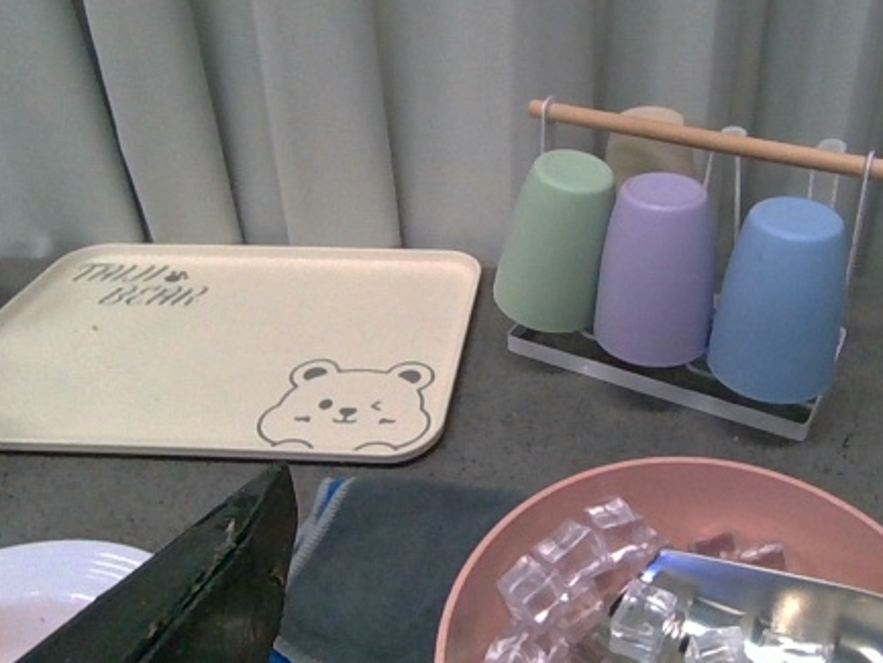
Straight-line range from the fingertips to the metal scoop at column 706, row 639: 10 inches.
